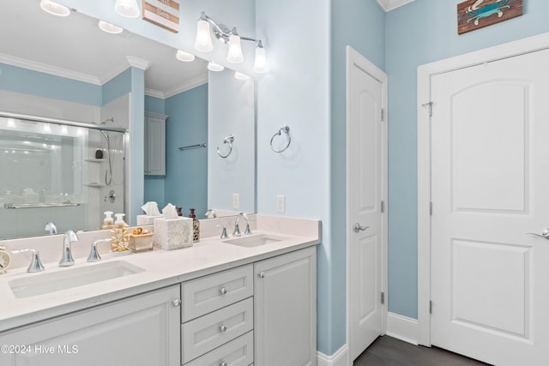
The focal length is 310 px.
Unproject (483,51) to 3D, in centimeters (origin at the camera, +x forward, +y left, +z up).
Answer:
(208, -142, 89)

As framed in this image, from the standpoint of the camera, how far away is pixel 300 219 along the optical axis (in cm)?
204

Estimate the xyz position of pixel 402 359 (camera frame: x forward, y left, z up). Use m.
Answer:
(2.15, -0.90, -1.24)

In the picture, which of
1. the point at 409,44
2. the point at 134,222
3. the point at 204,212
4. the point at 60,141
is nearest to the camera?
the point at 60,141

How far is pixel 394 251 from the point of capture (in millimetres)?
2504

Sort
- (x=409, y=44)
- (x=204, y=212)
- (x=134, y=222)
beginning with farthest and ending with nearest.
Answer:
(x=409, y=44), (x=204, y=212), (x=134, y=222)

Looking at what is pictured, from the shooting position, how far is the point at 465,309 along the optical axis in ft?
7.09

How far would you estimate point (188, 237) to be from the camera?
1.71 m

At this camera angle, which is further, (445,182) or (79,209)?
(445,182)

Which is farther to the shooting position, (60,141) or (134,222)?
(134,222)

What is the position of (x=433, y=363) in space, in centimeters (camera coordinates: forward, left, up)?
(211, -110, -124)

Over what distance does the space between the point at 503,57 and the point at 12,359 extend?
9.26 feet

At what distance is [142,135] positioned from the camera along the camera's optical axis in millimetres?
1738

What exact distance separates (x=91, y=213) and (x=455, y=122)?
2388 mm

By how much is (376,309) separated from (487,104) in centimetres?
169

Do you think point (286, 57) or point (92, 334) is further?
point (286, 57)

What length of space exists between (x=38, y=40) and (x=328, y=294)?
2.00 m

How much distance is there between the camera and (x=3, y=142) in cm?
125

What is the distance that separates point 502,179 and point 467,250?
54 centimetres

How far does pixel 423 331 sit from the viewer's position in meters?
2.33

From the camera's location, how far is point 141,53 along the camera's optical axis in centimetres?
170

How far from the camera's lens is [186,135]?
1994mm

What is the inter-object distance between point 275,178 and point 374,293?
1.19 m
